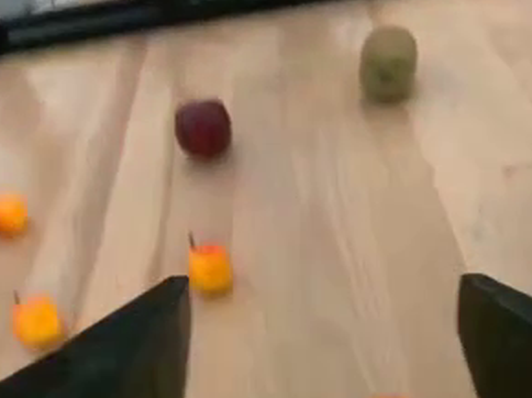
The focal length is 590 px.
the brown-green oval fruit at <391, 46>, width
Reply in plain English.

It's about 4.2 cm across.

how long is the thing, the brown-green oval fruit at <391, 46>
Reply in plain English.

6.0 cm, roughly.

How far is the brown-green oval fruit at <391, 46> from me, looking through this camera? Reply in plain English.

46.5 cm, roughly.

